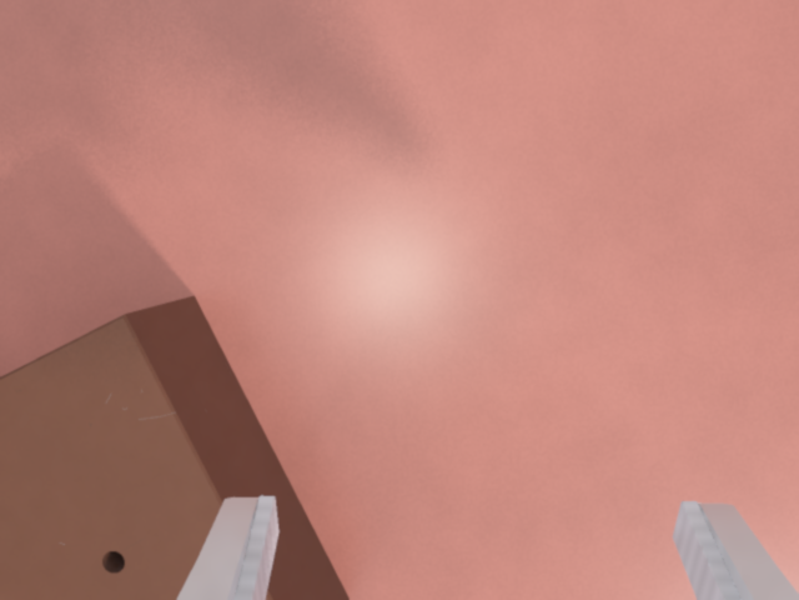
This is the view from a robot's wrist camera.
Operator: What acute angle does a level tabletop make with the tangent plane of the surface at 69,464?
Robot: Approximately 0 deg.
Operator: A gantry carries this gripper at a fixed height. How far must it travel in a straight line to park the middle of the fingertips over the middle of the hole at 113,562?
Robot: Approximately 71 mm.
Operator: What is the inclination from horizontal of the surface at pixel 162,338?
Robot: Approximately 90 deg.
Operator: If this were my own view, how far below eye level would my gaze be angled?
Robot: Approximately 84 deg.
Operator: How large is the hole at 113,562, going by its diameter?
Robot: Approximately 4 mm.
